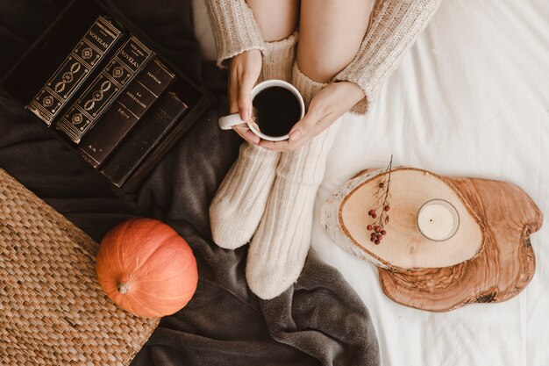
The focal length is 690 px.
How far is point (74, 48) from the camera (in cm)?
109.5
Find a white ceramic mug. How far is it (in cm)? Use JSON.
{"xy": [254, 92], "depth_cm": 102.7}
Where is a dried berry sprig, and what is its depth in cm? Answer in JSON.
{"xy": [381, 205], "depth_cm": 112.4}
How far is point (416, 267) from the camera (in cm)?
111.5
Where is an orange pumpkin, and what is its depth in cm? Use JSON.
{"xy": [146, 268], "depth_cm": 105.9}
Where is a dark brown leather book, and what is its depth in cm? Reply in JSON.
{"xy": [125, 112], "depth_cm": 110.1}
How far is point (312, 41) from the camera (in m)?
1.05
